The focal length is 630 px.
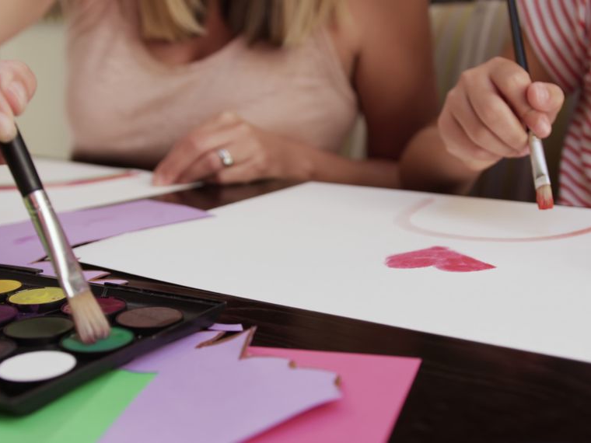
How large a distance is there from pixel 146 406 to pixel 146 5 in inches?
30.7

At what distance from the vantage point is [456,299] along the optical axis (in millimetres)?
307

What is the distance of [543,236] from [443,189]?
30 cm

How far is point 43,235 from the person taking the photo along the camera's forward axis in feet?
0.86

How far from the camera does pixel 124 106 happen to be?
92cm

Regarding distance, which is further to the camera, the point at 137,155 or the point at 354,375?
the point at 137,155

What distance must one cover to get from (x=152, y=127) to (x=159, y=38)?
129 mm

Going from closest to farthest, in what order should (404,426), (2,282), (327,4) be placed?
(404,426) → (2,282) → (327,4)

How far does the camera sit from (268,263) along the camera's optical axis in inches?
14.8

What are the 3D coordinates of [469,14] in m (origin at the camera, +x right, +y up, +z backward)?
(0.30, 0.36, -1.07)

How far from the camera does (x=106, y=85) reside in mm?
924

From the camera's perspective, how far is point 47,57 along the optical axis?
6.92 feet

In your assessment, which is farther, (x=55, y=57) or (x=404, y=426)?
(x=55, y=57)

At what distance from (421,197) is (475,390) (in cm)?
36

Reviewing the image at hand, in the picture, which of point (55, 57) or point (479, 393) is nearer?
point (479, 393)

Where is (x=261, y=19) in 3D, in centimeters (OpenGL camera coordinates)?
(-5, 28, -87)

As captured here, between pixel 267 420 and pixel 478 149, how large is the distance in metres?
0.38

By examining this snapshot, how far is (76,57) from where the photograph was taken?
0.97 metres

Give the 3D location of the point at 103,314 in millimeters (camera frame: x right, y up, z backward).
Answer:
(-77, -37, -255)

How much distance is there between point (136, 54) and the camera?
0.92 metres

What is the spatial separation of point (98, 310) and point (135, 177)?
0.48m

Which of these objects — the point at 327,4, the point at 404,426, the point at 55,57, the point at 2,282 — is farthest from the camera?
the point at 55,57

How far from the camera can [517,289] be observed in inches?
12.5
